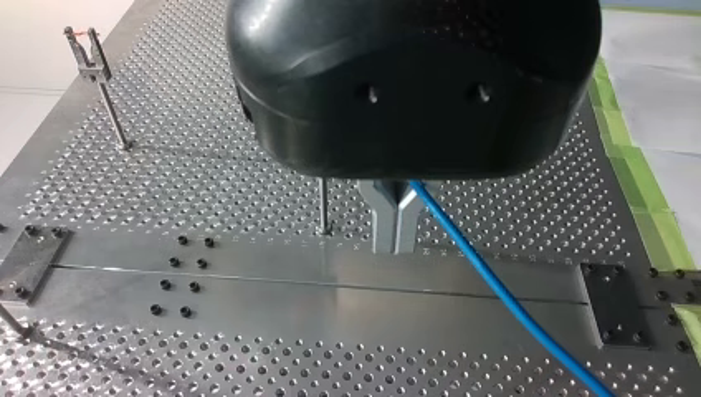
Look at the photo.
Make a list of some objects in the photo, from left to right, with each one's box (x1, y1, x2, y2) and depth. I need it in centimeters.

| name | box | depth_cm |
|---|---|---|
| black metal plate | [0, 225, 69, 304] | 54.0 |
| metal post | [98, 83, 131, 149] | 65.3 |
| metal post | [317, 177, 331, 235] | 59.5 |
| black metal plate | [579, 263, 653, 349] | 53.6 |

